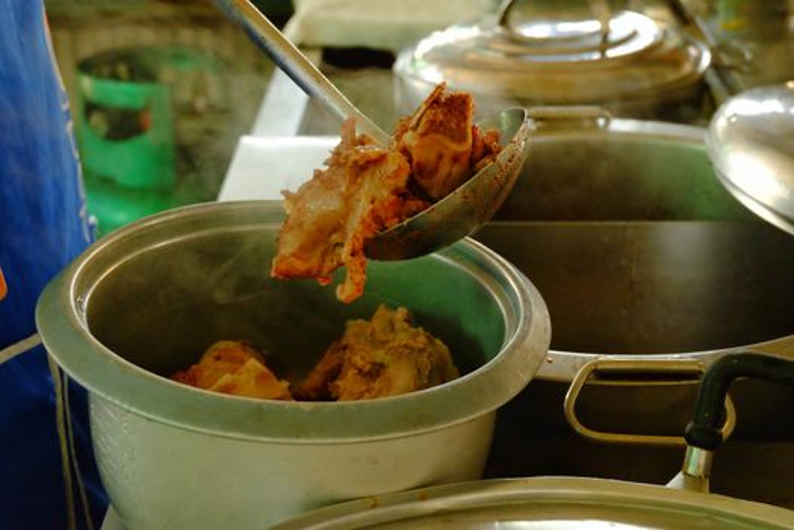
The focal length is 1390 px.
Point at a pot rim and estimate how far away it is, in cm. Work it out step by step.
Pixel: (291, 415)
Edges: (41, 333), (536, 370)
Size in pixels = √((536 − 41)² + (370 − 333)²) = 496 px
Real size ≈ 25.9 cm
Depth = focal length × real size / size in pixels = 1390 × 25.9 / 496 = 72.6 cm
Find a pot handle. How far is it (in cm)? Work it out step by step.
Pixel: (626, 376)
Edges: (566, 394), (729, 397)
Size in pixels = √((729 − 566)² + (397 − 394)²) = 163 px
Real size ≈ 9.3 cm
Depth = focal length × real size / size in pixels = 1390 × 9.3 / 163 = 79.3 cm
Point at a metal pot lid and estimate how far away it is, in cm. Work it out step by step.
Pixel: (558, 58)
Edges: (398, 58), (710, 58)
Size in pixels = 710 − 398 = 312 px
Real size ≈ 30.6 cm
Depth = focal length × real size / size in pixels = 1390 × 30.6 / 312 = 136.3 cm
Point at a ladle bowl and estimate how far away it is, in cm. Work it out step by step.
Pixel: (462, 199)
Edges: (381, 259), (531, 127)
Size in pixels = √((531 − 381)² + (259 − 127)²) = 200 px
Real size ≈ 11.8 cm
Depth = focal length × real size / size in pixels = 1390 × 11.8 / 200 = 82.0 cm
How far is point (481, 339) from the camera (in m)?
0.878
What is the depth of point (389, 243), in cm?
82.2
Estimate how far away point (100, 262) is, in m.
0.843
